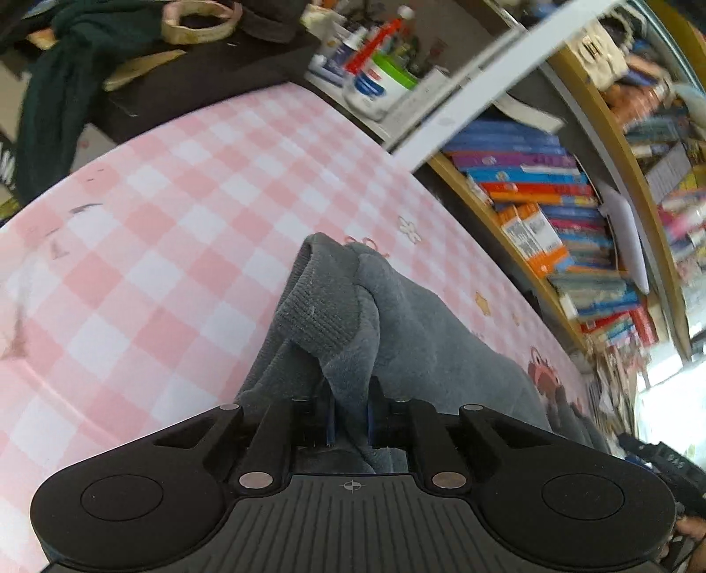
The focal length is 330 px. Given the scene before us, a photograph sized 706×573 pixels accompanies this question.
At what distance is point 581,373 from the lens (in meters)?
0.67

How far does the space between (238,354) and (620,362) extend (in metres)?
0.87

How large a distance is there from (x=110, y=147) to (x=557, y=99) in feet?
2.35

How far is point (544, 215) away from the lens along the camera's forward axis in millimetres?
488

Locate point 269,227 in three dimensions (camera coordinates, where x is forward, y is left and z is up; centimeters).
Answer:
(22.7, 6.0, 5.5)

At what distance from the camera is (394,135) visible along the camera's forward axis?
0.50 m

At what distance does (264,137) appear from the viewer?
0.28 meters

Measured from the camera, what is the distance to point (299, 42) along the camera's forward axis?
1.087 ft

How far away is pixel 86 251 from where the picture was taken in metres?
0.13

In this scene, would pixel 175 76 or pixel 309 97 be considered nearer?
pixel 175 76

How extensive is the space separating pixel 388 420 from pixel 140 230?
16.6 cm

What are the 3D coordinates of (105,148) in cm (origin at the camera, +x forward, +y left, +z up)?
(19.6, 21.0, 13.2)

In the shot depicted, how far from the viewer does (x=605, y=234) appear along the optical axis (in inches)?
20.20

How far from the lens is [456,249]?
1.432ft

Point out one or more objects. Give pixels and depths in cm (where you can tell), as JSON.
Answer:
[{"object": "ribbed cuff", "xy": [322, 304]}, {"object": "grey fleece garment", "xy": [411, 335]}, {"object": "dark green garment", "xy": [58, 102]}, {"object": "pink checked tablecloth", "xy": [177, 229], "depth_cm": 17.4}]

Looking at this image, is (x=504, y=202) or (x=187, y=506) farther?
(x=504, y=202)

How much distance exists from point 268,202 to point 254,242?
0.05m

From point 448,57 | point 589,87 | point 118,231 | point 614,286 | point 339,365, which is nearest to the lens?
point 339,365
